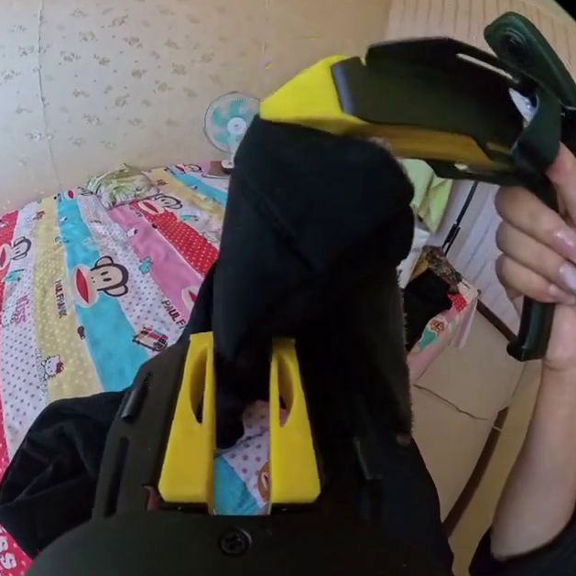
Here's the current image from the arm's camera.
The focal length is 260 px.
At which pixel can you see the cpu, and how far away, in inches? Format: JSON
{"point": null, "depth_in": null}
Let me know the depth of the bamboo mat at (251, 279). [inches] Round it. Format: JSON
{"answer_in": null}
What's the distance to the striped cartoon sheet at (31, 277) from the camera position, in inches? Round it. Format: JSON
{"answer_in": 20}
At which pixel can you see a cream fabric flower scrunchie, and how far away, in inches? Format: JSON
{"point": null, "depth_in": null}
